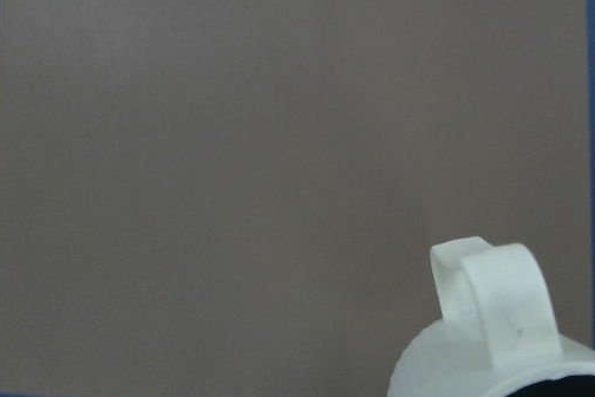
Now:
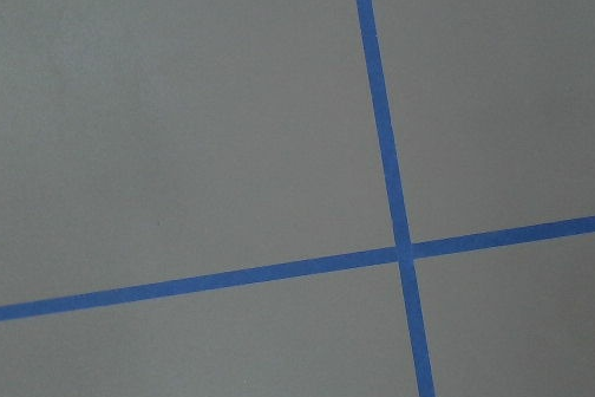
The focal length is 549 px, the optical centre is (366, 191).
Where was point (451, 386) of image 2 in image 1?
out of view
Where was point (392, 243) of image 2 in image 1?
out of view
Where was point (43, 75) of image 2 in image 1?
out of view
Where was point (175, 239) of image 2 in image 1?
out of view
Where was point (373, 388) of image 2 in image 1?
out of view
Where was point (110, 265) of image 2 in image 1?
out of view
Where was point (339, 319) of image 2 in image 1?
out of view
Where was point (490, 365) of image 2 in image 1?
out of view
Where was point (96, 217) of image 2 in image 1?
out of view
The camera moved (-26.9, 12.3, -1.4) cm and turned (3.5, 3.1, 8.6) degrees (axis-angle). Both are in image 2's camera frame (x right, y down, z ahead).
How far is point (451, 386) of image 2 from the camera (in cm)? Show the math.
Match in image 1: out of view, so can't triangulate
Depth by eye ≈ 34.6 cm
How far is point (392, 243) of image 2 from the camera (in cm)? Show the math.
Match in image 1: out of view, so can't triangulate
Depth by eye ≈ 35.1 cm
